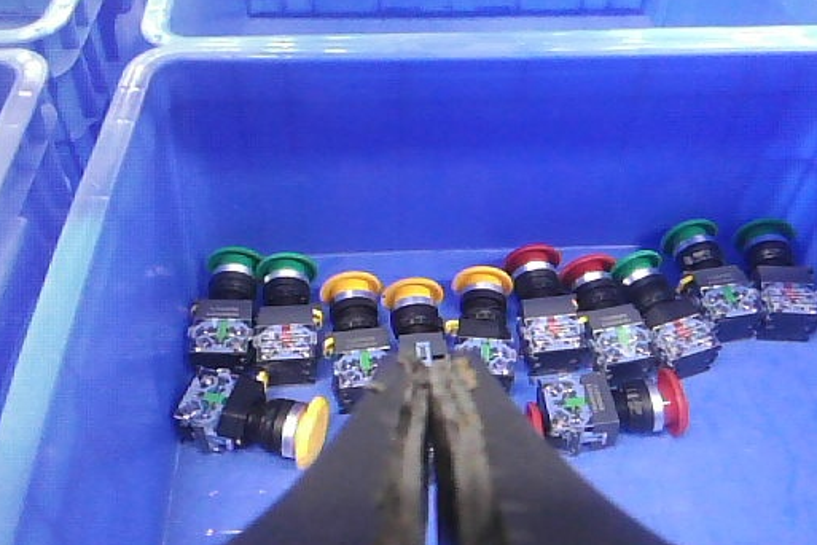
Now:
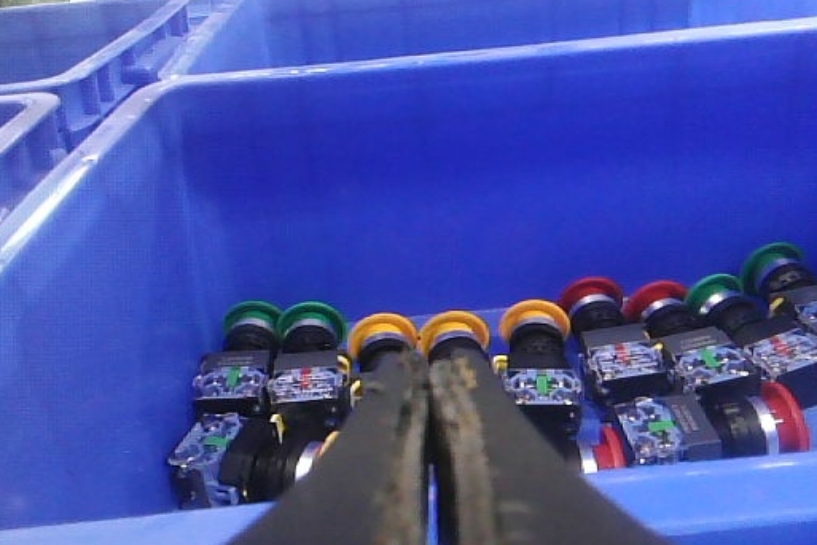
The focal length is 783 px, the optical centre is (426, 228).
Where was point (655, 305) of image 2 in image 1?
[586, 276]
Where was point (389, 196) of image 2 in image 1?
[363, 162]
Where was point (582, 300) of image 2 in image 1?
[525, 266]
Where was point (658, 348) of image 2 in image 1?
[583, 321]
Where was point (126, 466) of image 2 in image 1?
[146, 441]
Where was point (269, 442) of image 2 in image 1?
[259, 401]
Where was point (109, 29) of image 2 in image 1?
out of view
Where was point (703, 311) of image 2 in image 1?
[625, 282]
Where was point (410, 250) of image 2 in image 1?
[378, 205]
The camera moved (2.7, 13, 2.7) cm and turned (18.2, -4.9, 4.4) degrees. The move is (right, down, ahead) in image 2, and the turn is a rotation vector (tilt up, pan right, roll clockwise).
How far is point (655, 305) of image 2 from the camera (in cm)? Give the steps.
Same point in image 1: (586, 276)
Lens distortion: small
Corrected for the turn = (586, 276) rotated by (-18.2, 4.9, -4.4) degrees = (686, 527)
Disparity in y = 527 − 305 = 222 px
Pixels from centre = 527 − 228 = 299 px
Depth = (focal length × move down − pixels from centre × move ahead) / disparity = (783 × 13 − 299 × 2.7) / 222 = (10179 − 807.3) / 222 = 9371.7 / 222 = 42.2 cm
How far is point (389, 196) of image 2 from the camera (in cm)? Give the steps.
Same point in image 1: (363, 162)
Lens distortion: small
Corrected for the turn = (363, 162) rotated by (-18.2, 4.9, -4.4) degrees = (435, 417)
Disparity in y = 417 − 196 = 221 px
Pixels from centre = 417 − 228 = 189 px
Depth = (focal length × move down − pixels from centre × move ahead) / disparity = (783 × 13 − 189 × 2.7) / 221 = (10179 − 510.3) / 221 = 9668.7 / 221 = 43.7 cm
